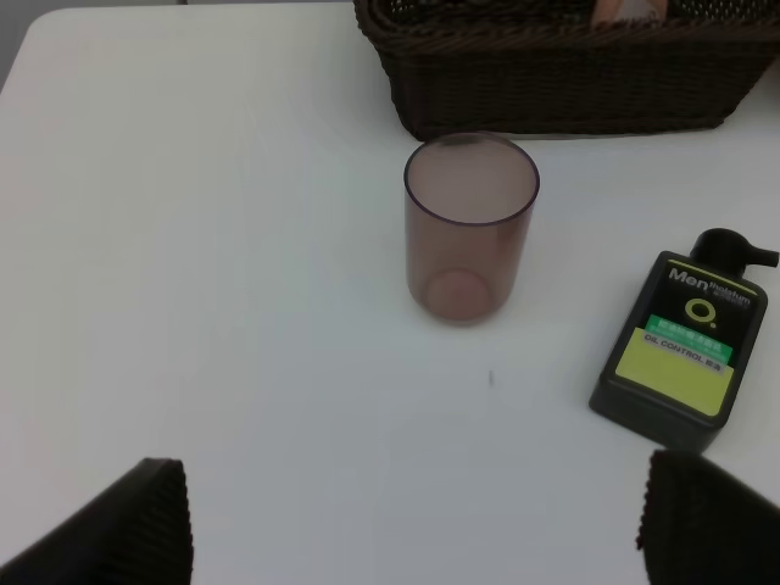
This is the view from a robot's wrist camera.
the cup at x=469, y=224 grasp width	6.4 cm.
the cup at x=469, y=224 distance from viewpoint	36.4 cm.
